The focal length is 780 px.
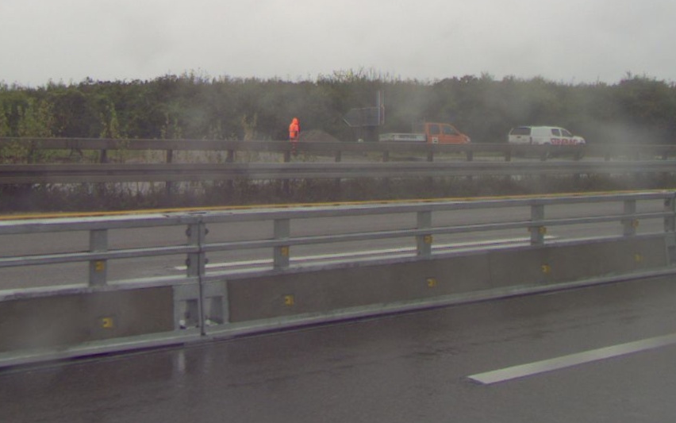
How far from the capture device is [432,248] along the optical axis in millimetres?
6935

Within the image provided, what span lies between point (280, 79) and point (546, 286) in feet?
178

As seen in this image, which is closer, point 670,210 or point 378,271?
point 378,271

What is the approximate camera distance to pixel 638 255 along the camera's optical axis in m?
8.83

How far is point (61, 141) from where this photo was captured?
12.4m

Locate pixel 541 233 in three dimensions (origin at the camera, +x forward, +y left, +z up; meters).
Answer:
(7.88, -1.84, -0.17)

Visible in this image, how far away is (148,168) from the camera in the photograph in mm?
13282

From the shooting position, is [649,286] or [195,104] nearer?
[649,286]

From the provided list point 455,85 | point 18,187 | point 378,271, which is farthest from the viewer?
point 455,85

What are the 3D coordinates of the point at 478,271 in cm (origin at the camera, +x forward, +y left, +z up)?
(774, -124, -51)

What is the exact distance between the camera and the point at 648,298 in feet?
26.8

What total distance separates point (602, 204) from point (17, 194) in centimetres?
850

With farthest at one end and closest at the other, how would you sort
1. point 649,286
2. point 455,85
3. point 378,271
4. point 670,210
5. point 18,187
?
point 455,85, point 18,187, point 670,210, point 649,286, point 378,271

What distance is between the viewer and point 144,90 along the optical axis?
58060mm

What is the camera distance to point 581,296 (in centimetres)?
886

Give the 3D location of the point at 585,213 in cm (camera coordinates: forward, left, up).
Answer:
(883, -249, 2)

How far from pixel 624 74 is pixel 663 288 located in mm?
67969

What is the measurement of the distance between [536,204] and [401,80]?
55091 millimetres

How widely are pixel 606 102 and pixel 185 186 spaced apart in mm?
60212

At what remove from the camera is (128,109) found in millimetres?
56929

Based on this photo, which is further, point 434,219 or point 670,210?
point 670,210

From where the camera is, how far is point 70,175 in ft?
40.6

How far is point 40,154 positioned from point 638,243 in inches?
350
